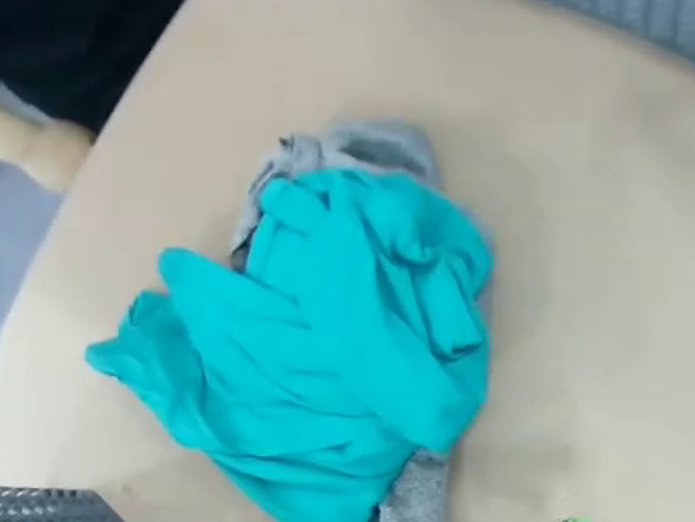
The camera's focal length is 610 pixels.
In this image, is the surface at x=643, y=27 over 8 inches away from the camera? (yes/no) Yes
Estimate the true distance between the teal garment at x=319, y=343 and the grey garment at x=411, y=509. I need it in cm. About 9.9 centimeters
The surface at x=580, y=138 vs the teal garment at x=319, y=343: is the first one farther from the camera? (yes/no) Yes
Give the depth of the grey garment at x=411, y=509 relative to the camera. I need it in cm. About 29.3 centimeters
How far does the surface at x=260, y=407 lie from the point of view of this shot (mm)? About 314 millimeters
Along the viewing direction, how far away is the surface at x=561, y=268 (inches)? About 12.7 inches
